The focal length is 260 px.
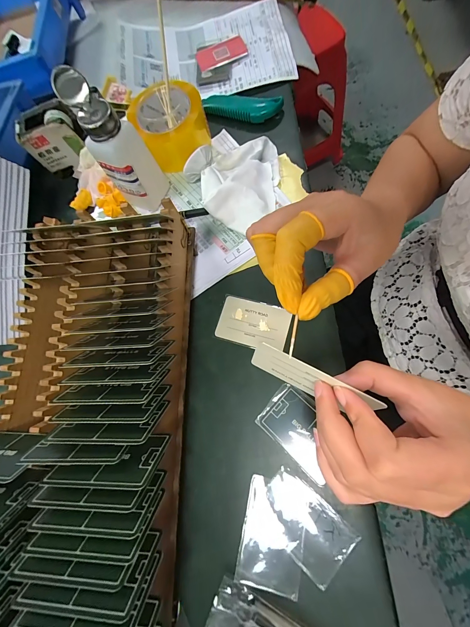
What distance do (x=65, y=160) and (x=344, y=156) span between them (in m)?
1.219

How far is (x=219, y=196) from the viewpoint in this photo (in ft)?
1.092

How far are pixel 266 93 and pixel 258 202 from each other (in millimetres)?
201

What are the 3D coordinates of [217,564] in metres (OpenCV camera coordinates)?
(-0.016, 0.242, 0.248)

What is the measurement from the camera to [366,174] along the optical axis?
1.191m

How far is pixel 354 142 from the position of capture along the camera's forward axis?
48.29 inches

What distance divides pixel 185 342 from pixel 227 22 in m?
0.577

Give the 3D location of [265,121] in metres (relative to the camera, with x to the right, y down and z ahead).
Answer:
(0.047, -0.291, 0.394)

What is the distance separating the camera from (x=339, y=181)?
3.978 ft

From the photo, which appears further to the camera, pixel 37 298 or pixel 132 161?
pixel 132 161

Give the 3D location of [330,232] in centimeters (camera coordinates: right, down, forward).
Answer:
(5.9, -5.0, 15.8)

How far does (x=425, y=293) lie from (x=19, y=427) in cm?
49.0

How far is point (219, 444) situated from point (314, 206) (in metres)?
0.247

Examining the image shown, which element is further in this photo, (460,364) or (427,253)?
(427,253)

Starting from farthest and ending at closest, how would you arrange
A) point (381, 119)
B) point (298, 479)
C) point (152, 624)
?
point (381, 119)
point (298, 479)
point (152, 624)

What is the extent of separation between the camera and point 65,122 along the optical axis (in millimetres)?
377

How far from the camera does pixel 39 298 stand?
11.85 inches

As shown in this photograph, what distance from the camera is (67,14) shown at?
51.1cm

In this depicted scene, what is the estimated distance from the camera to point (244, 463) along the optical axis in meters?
0.270

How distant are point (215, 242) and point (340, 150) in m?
1.179

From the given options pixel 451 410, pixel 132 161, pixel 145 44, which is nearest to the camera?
pixel 451 410

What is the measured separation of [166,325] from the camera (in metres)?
0.298

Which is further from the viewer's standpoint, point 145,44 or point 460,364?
point 145,44
